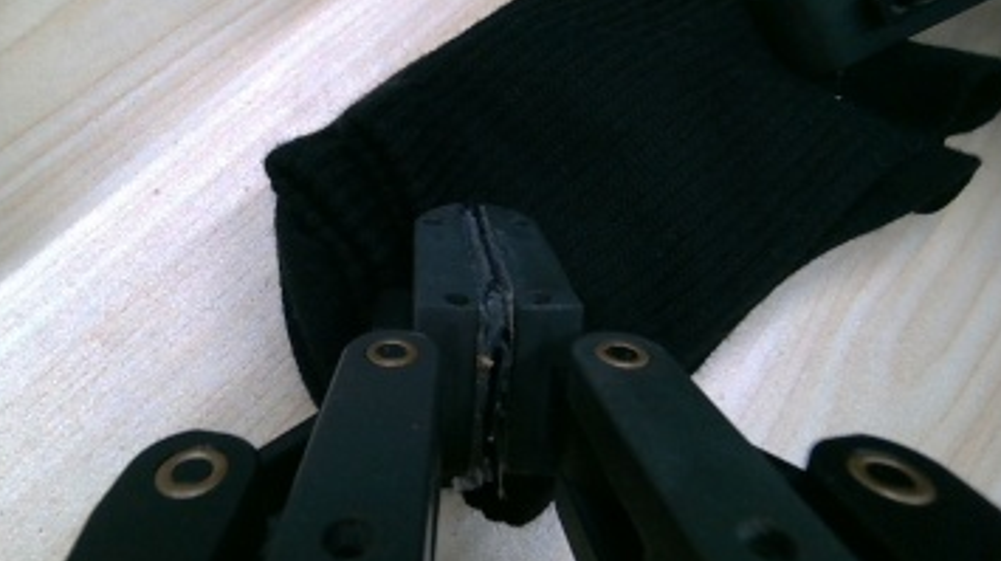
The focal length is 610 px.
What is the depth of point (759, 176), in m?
0.12
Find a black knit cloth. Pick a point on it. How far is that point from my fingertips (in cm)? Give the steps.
Where the fingertips would meet: pixel (468, 269), depth ≈ 11.4 cm
Black knit cloth: pixel (610, 114), depth ≈ 12.1 cm
Ahead = object depth − fingertip depth = 12.1 − 11.4 = 0.7 cm
Right of the fingertips ≈ 2.9 cm
Down from the fingertips ≈ -3.0 cm
Straight-line distance = √(ahead² + right² + down²) = √(0.7² + 2.9² + (-3.0)²) = 4.2 cm
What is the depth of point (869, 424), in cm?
12.2
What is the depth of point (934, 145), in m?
0.13
